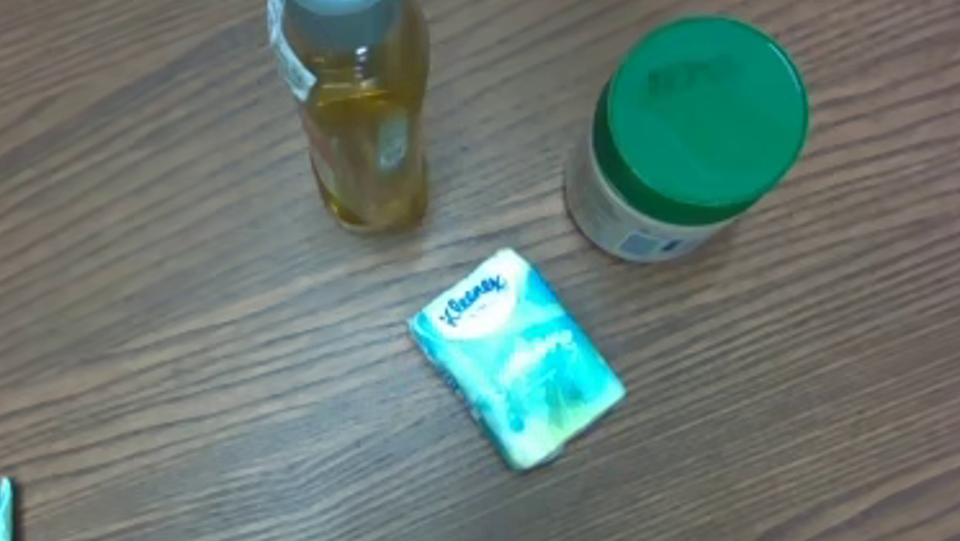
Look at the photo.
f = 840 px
If the wrist rolled 180 degrees so the camera is upside down, would the bottle near (343,11) show up to the left or right of the teal tissue pack near (503,341)?
A: right B: left
Answer: A
Sweeping a ruler's edge bottom-to-top across the picture, which object does it meet first, the green-lidded jar near (693,145) or the teal tissue pack near (503,341)?
A: the teal tissue pack B: the green-lidded jar
Answer: A
Is it untrue that the teal tissue pack near (503,341) is not left of the bottle near (343,11)?
A: yes B: no
Answer: B
Suppose the image were accidentally flipped top-to-bottom. On which side of centre would the green-lidded jar near (693,145) then be, left or right?
A: left B: right
Answer: B
